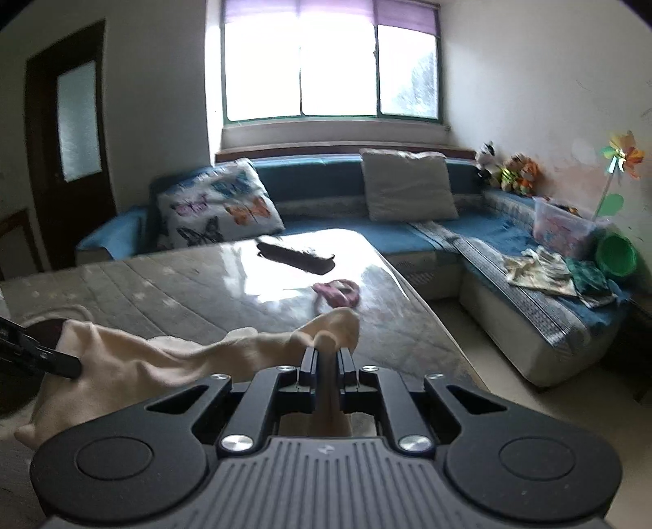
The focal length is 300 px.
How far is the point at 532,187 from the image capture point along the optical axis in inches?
63.22

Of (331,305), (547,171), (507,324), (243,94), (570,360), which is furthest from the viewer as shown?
(243,94)

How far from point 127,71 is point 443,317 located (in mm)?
2537

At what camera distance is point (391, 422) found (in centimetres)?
6.4

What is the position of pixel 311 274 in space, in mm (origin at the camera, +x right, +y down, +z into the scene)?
(-21, -12, 471)

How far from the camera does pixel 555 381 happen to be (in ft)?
3.01

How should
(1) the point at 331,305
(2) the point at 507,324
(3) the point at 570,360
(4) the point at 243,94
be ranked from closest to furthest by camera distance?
(1) the point at 331,305 → (3) the point at 570,360 → (2) the point at 507,324 → (4) the point at 243,94

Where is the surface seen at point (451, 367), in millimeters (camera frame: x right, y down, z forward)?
(126, 85, 277)

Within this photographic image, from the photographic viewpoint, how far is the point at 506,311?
1.11 m

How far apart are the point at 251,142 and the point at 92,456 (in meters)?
2.60

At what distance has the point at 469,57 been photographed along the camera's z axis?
71.47 inches

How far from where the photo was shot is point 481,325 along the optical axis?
53.09 inches

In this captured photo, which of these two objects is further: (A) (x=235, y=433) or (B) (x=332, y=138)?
(B) (x=332, y=138)

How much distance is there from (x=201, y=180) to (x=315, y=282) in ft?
4.77

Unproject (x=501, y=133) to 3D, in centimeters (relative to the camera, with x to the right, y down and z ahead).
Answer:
(131.7, -111.9, 178.8)

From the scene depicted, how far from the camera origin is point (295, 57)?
2120 millimetres

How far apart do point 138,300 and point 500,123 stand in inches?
95.78

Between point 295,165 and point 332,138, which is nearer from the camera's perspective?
point 295,165

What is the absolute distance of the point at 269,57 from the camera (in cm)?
208.9

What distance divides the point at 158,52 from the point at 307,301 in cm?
210.5

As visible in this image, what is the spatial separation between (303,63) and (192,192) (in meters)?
1.67

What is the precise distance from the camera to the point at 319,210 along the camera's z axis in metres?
1.87

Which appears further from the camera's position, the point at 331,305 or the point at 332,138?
the point at 332,138
